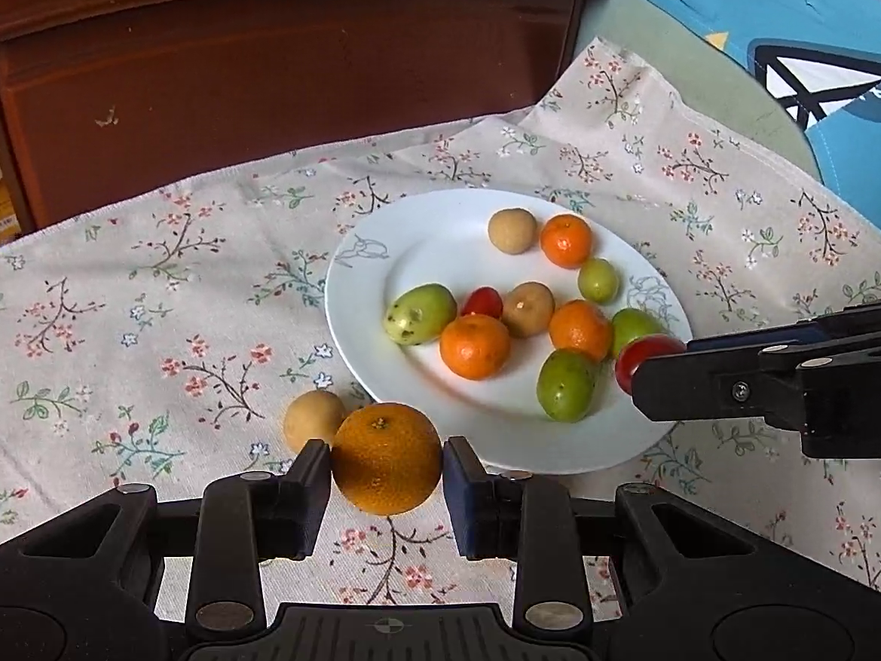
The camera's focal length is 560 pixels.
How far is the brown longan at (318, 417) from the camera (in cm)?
23.3
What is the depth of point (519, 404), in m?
0.258
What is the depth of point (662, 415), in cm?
14.3
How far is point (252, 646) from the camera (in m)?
0.053
